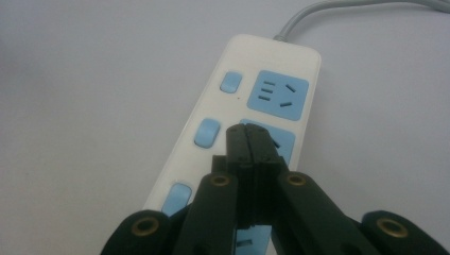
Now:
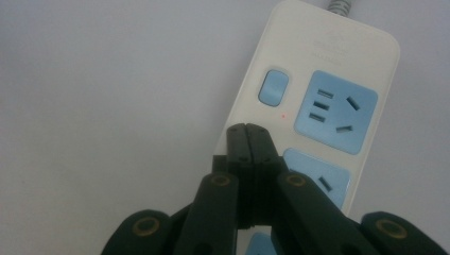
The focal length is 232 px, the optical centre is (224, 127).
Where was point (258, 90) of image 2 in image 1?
[219, 84]
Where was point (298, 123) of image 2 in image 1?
[250, 102]
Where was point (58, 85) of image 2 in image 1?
[73, 102]
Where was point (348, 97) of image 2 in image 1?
[286, 84]
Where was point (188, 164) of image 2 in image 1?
[168, 154]
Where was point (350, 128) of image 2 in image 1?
[290, 103]
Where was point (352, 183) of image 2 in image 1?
[297, 141]
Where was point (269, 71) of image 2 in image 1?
[227, 72]
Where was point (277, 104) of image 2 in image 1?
[234, 91]
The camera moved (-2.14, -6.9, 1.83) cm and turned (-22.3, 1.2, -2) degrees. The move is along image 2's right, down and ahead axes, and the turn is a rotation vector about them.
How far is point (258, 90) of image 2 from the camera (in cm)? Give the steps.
Same point in image 1: (219, 84)
Lens distortion: small
Without the rotation = (219, 84) rotated by (22.3, -1.2, 2) degrees = (216, -23)
Parallax in y = -23 - 90 = -113 px
Pixels from centre = -23 - 127 = -150 px
Depth = (focal length * move down - pixels from centre * move ahead) / parallax = (232 * (-6.9) - (-150) * 1.83) / (-113) = (-1600.8 - (-274.5)) / (-113) = -1326.3 / (-113) = 11.7 cm
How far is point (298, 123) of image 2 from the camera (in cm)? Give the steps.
Same point in image 1: (250, 102)
Lens distortion: small
Without the rotation = (250, 102) rotated by (22.3, -1.2, 2) degrees = (251, 3)
Parallax in y = 3 - 123 = -120 px
Pixels from centre = 3 - 127 = -124 px
Depth = (focal length * move down - pixels from centre * move ahead) / parallax = (232 * (-6.9) - (-124) * 1.83) / (-120) = (-1600.8 - (-226.92)) / (-120) = -1373.88 / (-120) = 11.4 cm
